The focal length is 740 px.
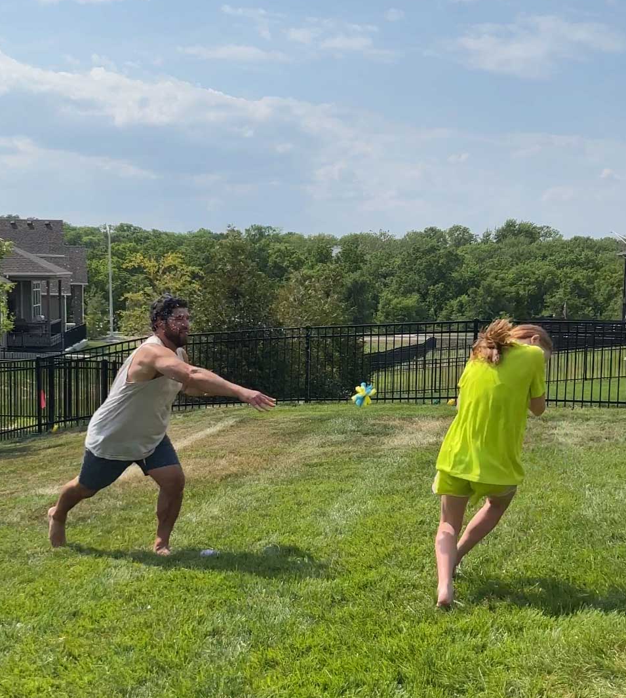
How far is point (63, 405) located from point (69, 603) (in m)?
10.2

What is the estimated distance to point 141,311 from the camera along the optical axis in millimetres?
26023

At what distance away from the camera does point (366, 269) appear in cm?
7796

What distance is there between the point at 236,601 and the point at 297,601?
1.06ft

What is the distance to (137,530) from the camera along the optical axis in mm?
5420

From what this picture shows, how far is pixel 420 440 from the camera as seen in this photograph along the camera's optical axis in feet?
28.6

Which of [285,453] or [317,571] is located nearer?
[317,571]

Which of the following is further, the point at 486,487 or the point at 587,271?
the point at 587,271

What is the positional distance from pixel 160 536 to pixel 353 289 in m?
60.1

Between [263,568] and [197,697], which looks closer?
[197,697]

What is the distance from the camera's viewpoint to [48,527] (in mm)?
5569

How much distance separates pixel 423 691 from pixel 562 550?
6.24 ft

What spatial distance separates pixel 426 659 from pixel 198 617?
3.93ft

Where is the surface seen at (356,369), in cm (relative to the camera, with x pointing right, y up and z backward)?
(125, -60, -2107)

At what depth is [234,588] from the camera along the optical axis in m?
4.12

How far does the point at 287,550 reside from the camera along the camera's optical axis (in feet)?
15.6

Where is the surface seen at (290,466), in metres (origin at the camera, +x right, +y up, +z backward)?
(-0.23, -1.20, -7.59)

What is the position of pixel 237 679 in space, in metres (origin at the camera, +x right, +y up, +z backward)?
(-0.32, -1.38, -3.11)

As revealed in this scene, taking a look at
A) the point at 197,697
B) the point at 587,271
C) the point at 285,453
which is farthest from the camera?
the point at 587,271

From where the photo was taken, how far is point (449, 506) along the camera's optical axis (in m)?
3.89

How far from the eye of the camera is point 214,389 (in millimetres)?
3951

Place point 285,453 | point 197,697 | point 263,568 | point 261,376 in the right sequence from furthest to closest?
point 261,376, point 285,453, point 263,568, point 197,697

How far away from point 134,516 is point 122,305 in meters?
64.2
